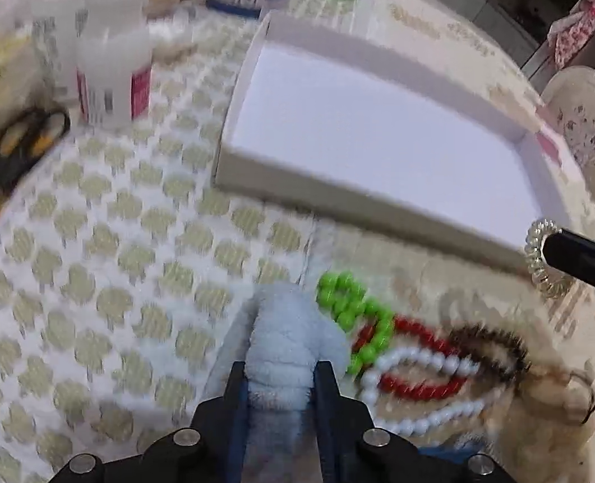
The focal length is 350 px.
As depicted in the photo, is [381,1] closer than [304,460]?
No

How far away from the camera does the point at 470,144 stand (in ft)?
1.060

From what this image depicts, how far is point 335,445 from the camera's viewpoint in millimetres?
74

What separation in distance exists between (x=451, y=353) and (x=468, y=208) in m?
0.135

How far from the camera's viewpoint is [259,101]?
0.251 m

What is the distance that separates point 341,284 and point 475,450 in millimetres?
136

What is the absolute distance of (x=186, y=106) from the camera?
22.8 centimetres

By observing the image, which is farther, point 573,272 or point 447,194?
point 447,194

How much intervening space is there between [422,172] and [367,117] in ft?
0.219

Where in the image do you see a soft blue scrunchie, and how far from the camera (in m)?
(283,333), 0.114 m

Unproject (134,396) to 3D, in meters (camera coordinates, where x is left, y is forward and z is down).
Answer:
(0.074, 0.132, 0.069)

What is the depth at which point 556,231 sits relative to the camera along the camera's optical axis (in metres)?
0.144

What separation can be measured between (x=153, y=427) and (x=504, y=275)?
10.66 inches

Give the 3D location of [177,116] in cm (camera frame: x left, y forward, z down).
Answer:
(8.2, 22.1, -9.0)

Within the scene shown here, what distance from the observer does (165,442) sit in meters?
0.068

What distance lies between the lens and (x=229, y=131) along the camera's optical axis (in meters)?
0.197

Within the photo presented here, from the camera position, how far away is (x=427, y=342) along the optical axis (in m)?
0.189

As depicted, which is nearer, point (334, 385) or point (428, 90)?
point (334, 385)
